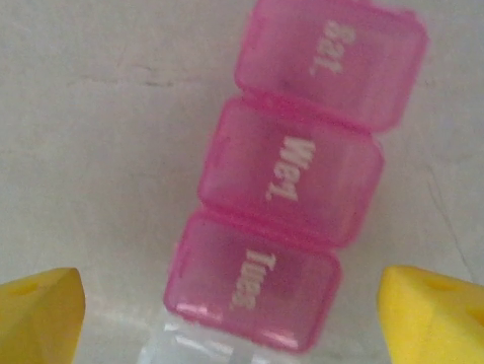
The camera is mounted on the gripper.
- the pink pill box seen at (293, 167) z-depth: 92 mm
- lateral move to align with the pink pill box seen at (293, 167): 15 mm to the right
